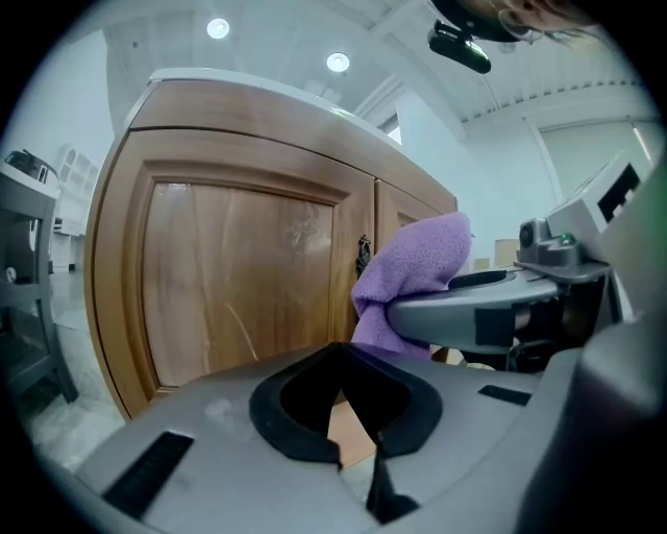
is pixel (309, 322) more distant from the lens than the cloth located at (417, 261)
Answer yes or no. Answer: Yes
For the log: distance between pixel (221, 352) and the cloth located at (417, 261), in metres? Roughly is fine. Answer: About 0.17m
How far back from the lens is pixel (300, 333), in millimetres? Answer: About 143mm
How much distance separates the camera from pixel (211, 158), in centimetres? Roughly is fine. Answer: About 9cm
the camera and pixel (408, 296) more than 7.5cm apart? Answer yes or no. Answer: Yes
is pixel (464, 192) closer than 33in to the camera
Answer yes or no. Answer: No
